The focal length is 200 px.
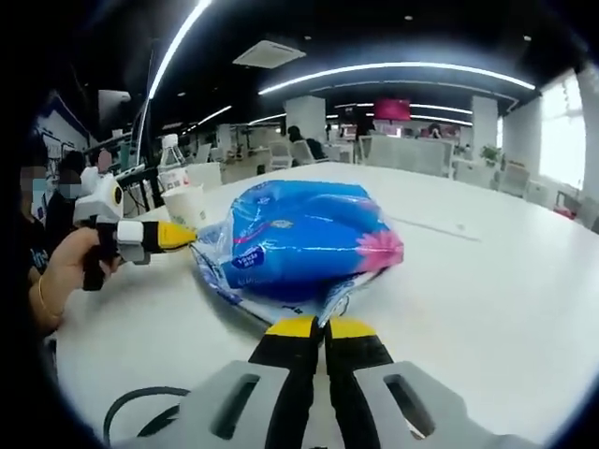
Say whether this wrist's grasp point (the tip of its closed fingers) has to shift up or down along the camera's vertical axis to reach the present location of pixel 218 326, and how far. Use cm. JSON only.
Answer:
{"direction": "down", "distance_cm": 3.1}

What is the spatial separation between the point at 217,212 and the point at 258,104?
487.5 cm

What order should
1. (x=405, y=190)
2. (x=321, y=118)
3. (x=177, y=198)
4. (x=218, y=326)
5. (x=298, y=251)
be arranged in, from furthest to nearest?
(x=321, y=118) > (x=405, y=190) > (x=177, y=198) > (x=218, y=326) > (x=298, y=251)

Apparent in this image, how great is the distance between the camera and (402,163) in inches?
42.28

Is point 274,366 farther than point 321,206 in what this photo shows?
No

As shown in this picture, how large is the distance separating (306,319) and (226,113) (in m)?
5.499

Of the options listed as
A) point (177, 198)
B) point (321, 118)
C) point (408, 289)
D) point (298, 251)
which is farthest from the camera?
point (321, 118)

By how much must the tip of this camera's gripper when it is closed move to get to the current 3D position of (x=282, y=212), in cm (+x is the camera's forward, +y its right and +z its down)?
(2.0, -3.8, -6.7)

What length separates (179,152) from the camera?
275 mm

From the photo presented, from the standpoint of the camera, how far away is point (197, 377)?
0.306 feet

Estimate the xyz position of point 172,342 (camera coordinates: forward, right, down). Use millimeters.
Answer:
(116, -126, 100)

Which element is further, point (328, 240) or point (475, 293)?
point (475, 293)

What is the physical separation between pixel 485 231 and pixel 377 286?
281 mm

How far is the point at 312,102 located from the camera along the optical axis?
3.888 metres

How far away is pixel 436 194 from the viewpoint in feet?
1.618

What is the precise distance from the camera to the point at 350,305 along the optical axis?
0.546 ft

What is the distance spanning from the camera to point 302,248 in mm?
121

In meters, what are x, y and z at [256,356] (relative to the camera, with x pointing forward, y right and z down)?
(0.066, -0.025, 0.053)

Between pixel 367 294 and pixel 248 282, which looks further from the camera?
pixel 367 294

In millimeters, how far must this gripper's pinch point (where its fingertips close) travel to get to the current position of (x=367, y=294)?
63

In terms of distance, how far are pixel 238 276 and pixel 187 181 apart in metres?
0.266

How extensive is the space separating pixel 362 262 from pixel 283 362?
7.8 cm

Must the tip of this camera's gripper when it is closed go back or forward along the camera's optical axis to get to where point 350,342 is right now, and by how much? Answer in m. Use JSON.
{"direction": "back", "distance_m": 0.049}

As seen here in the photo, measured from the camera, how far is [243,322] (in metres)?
0.148

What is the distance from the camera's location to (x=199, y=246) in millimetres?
182

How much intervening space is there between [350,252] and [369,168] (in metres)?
0.838

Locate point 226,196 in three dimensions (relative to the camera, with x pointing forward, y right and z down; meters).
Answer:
(0.516, -0.256, -0.088)
